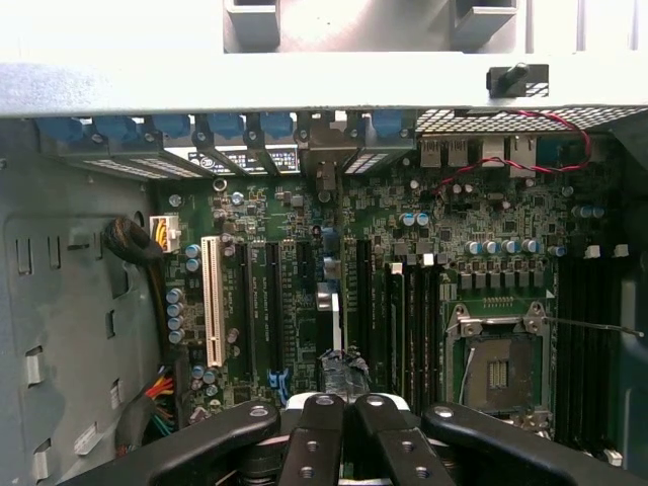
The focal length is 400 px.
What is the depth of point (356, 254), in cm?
27.2
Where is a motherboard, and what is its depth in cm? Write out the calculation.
Pixel: (417, 273)
Edges: (166, 289), (559, 287)
Size in pixels = √((559 - 166)² + (289 - 287)²) = 393 px
Physical size ≈ 27.6 cm
Depth = focal length × physical size / size in pixels = 400 × 27.6 / 393 = 28.1 cm
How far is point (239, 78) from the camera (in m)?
0.117
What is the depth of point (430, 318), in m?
0.277
